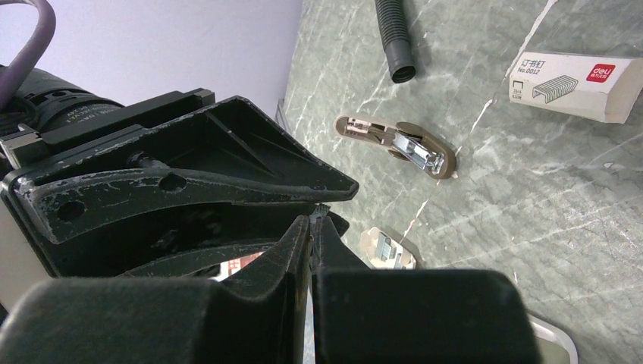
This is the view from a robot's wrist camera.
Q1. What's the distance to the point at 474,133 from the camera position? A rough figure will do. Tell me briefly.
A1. The depth is 24 cm.

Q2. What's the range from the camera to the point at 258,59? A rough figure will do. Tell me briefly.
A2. About 69 cm from the camera.

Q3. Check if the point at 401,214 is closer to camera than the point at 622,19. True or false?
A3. False.

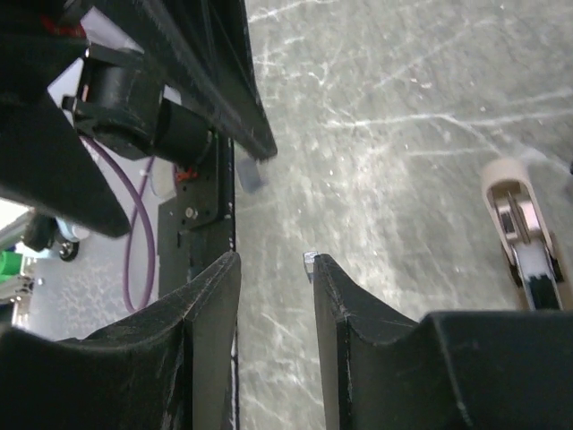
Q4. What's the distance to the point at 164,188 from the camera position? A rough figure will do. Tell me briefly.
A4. The depth is 49 cm.

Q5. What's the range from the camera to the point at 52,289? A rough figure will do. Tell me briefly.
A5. About 64 cm from the camera.

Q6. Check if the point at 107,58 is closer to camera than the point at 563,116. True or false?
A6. False.

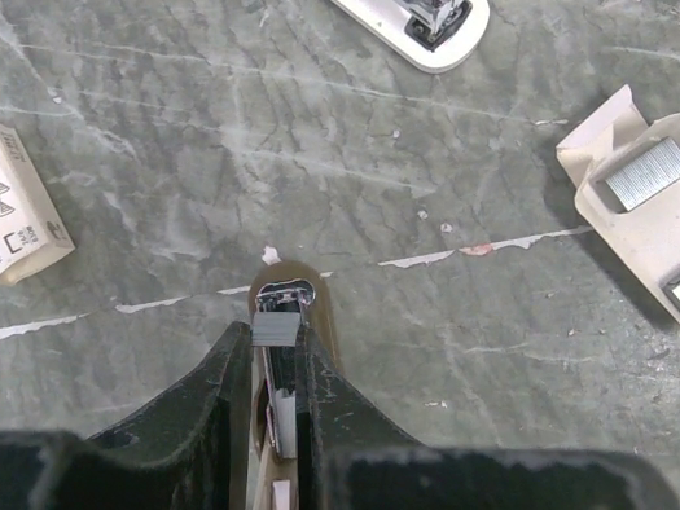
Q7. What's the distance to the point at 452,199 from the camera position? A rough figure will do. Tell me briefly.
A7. The depth is 19 cm.

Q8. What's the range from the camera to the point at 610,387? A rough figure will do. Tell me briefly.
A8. About 18 cm from the camera.

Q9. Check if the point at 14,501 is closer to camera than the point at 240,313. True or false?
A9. True.

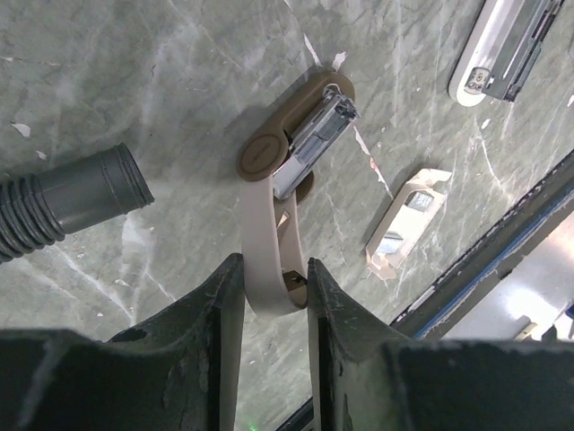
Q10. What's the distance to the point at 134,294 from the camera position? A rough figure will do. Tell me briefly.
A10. The depth is 19 cm.

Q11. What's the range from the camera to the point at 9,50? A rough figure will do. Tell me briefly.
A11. About 12 cm from the camera.

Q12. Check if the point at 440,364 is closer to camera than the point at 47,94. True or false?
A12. True.

